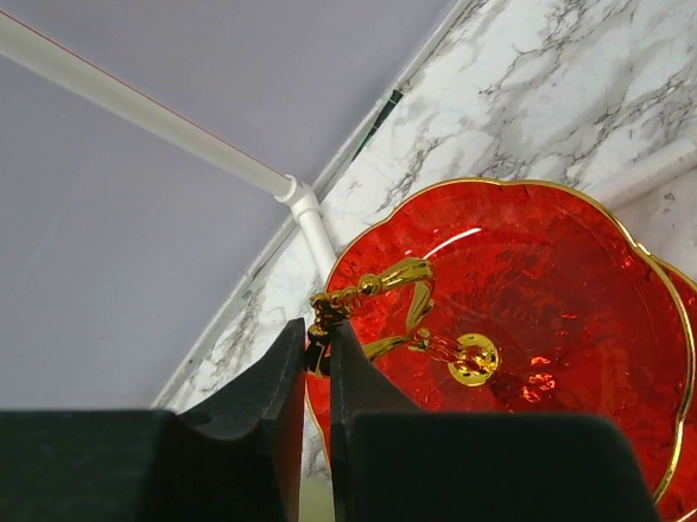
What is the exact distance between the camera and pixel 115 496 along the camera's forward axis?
3.1cm

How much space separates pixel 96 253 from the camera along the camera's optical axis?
0.459 metres

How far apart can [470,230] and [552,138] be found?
0.939ft

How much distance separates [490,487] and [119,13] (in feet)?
1.349

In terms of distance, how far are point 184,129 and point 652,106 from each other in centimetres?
40.7

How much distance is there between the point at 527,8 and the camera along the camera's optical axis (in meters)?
0.485

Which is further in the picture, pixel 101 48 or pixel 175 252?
pixel 175 252

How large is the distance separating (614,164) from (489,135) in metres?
0.119

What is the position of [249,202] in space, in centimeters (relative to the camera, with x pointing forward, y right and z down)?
(54.2, -11.5, -6.8)

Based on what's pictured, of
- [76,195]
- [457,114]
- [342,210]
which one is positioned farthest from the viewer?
[342,210]

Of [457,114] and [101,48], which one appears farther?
[457,114]

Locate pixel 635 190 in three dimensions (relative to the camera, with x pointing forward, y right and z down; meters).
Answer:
(0.381, 0.234, -0.058)

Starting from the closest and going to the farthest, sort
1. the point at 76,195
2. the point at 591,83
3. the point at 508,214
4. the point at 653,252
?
1. the point at 508,214
2. the point at 653,252
3. the point at 76,195
4. the point at 591,83

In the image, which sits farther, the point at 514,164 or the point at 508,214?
the point at 514,164

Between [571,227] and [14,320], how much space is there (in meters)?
0.501

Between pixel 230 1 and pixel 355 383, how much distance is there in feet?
1.295

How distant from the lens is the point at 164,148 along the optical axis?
433 mm

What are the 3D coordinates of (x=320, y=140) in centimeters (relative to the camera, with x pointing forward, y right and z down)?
(55.4, -3.4, -14.2)

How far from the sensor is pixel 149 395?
25.81 inches

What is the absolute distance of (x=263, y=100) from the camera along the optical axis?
47.1cm

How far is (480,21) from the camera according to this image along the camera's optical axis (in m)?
0.510

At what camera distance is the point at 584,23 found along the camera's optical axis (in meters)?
0.451

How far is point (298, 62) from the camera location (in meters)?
0.469
